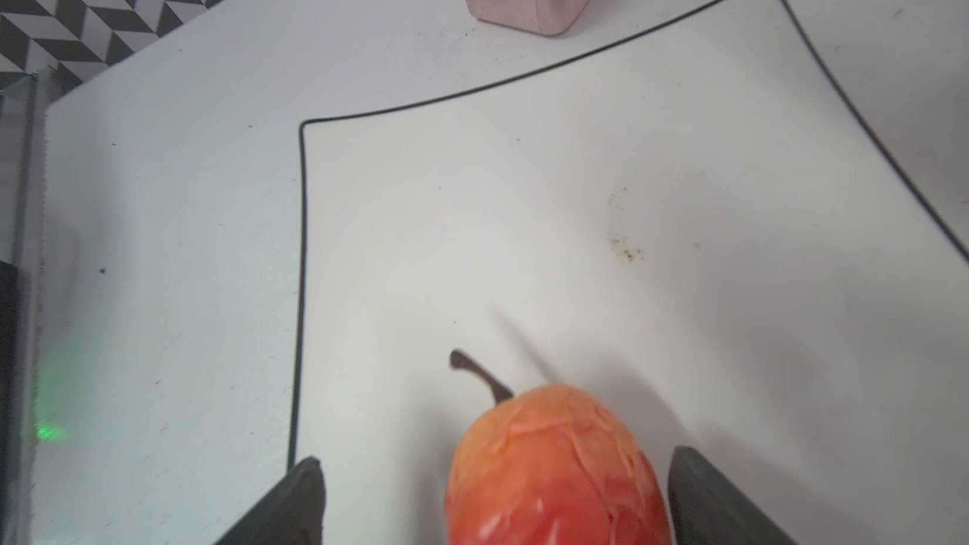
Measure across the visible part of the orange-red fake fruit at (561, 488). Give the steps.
True span ≈ 4.6 cm
Opposite edges: (447, 488), (659, 488)
Span in pixels = 659 − 447 = 212 px
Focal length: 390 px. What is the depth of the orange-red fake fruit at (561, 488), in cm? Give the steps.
Depth = focal length × true span ÷ span in pixels = 390 × 4.6 ÷ 212 = 8.5 cm
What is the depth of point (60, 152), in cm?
27.8
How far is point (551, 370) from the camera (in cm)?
13.6
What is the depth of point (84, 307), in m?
0.205
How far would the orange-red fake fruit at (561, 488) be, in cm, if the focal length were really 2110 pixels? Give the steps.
Depth = focal length × true span ÷ span in pixels = 2110 × 4.6 ÷ 212 = 45.8 cm
